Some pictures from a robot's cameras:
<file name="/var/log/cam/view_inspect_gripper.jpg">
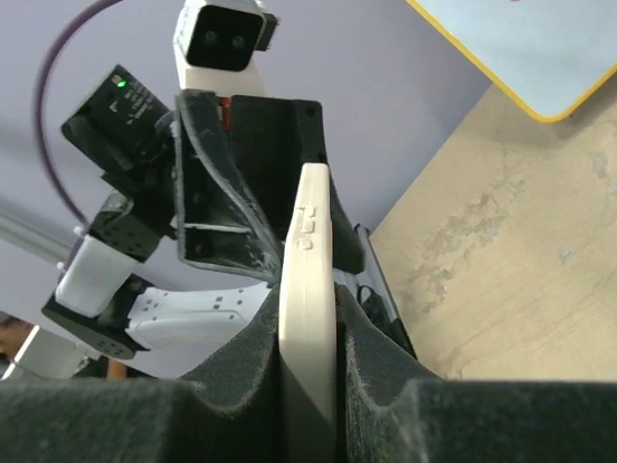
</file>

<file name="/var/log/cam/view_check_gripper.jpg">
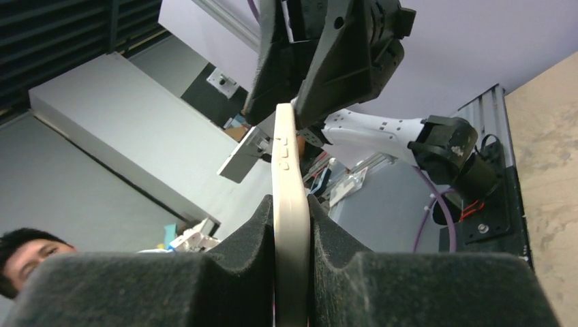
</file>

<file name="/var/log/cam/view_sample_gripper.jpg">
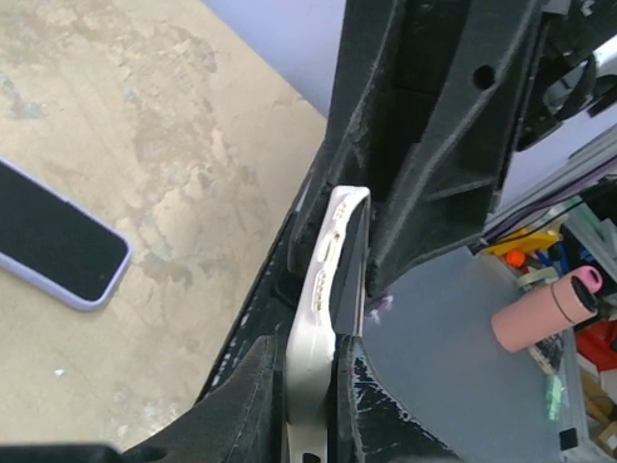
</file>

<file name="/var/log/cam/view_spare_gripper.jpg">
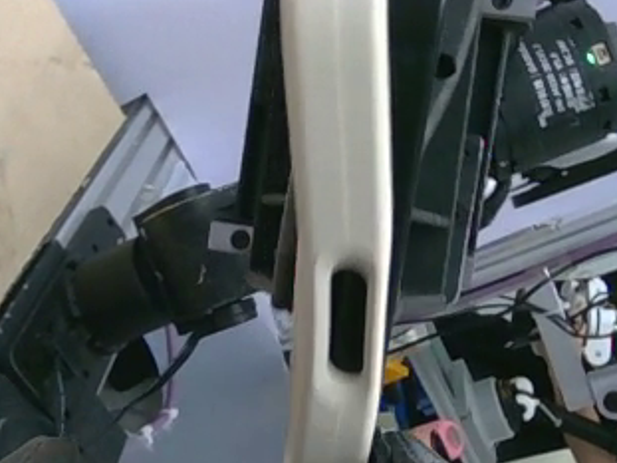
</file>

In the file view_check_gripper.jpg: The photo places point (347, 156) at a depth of 108.5cm.
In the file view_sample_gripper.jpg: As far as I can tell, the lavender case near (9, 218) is 39.3cm from the camera.
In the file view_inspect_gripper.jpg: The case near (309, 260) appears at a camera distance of 11.2cm.
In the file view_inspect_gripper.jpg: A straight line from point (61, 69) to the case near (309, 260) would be 69.6cm long.
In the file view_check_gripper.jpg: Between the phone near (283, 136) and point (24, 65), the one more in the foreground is the phone near (283, 136).
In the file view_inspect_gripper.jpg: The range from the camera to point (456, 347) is 47.0cm.
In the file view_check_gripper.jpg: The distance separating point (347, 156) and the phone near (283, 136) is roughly 96.0cm.
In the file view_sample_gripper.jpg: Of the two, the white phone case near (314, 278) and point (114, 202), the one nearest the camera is the white phone case near (314, 278).
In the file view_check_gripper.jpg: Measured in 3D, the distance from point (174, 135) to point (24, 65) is 116.0cm.
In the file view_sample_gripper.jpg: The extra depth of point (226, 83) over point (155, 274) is 21.1cm.
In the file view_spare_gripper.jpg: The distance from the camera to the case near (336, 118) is 10.8cm.
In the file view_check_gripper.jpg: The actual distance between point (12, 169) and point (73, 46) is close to 111.1cm.
